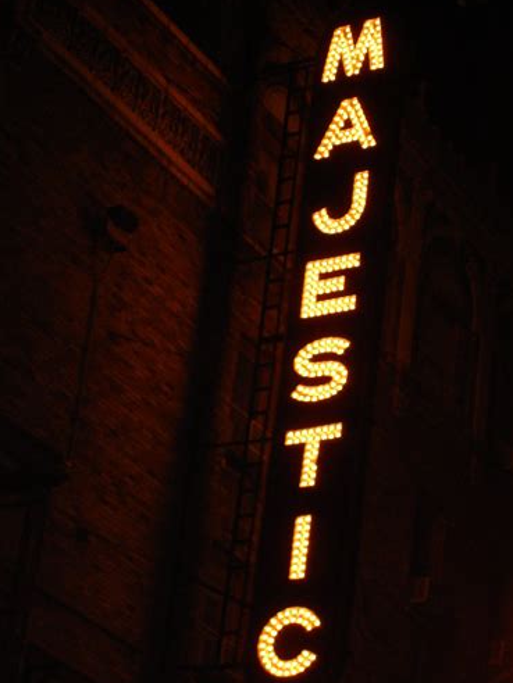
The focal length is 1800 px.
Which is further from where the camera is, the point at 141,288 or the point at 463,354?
the point at 463,354

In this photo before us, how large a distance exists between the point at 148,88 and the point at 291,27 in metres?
4.36

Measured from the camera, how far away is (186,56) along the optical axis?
27601mm

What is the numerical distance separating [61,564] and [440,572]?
11251mm

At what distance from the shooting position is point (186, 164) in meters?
27.1

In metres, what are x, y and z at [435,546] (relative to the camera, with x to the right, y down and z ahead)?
(3.24, 3.70, 32.32)

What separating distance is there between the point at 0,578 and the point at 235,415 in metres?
6.53

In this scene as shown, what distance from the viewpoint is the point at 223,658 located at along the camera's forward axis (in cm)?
2564

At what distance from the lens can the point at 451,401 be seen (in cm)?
3359

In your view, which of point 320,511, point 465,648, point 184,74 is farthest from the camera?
point 465,648

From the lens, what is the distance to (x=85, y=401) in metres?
24.0

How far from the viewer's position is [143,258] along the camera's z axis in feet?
84.8

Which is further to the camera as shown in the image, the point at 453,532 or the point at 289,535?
the point at 453,532

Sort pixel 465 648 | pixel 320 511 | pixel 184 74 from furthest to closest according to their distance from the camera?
pixel 465 648 → pixel 184 74 → pixel 320 511

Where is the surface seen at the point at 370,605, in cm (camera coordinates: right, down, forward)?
(189, 440, 2975)

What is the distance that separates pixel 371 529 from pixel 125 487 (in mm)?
6866

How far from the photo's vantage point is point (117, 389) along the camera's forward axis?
81.2 feet

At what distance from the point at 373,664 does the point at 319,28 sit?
10.8 m

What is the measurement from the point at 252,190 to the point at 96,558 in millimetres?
7200

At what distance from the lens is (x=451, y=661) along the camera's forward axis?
1271 inches

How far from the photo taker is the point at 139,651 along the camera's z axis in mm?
24257

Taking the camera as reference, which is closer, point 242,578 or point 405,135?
point 242,578

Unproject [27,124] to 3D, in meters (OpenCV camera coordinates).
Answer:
(-3.07, -2.91, 24.15)
